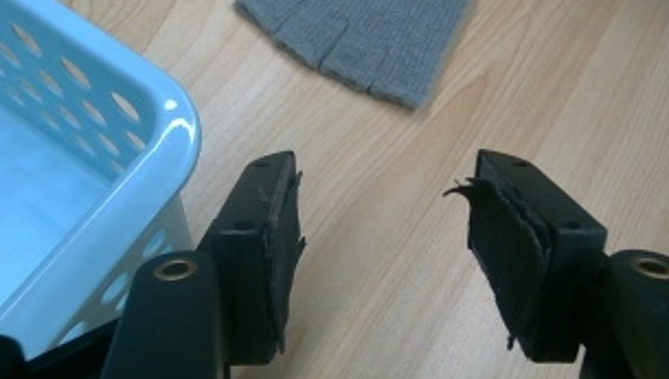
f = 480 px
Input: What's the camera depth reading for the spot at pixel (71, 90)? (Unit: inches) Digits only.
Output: 4.9
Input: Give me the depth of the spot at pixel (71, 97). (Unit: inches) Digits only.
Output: 5.1
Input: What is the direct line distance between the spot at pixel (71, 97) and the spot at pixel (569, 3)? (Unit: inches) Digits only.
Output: 9.7
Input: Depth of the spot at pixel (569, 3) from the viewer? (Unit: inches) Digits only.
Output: 10.0
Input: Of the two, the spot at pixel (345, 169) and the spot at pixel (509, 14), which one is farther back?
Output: spot at pixel (509, 14)
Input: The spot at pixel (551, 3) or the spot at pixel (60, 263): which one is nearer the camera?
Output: spot at pixel (60, 263)
